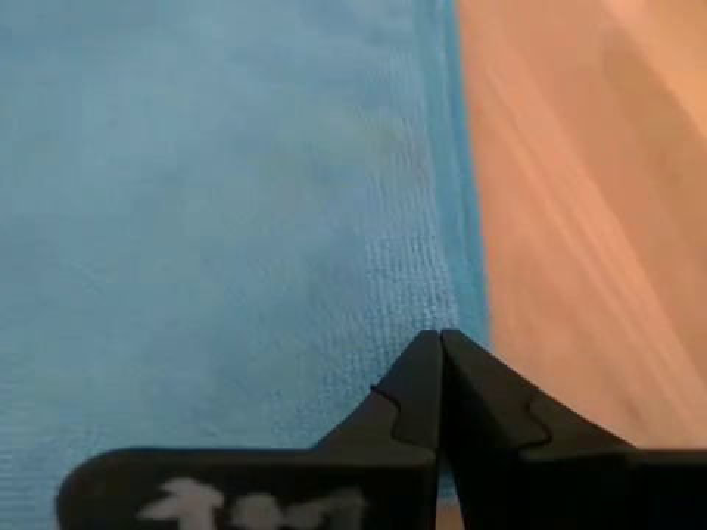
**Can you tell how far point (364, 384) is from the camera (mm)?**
115 mm

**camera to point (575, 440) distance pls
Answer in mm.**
57 mm

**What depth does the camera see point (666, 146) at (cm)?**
15.4 cm

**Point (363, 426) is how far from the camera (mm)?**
63 mm

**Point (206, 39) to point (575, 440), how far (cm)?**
16.4 cm

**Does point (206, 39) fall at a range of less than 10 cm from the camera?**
no

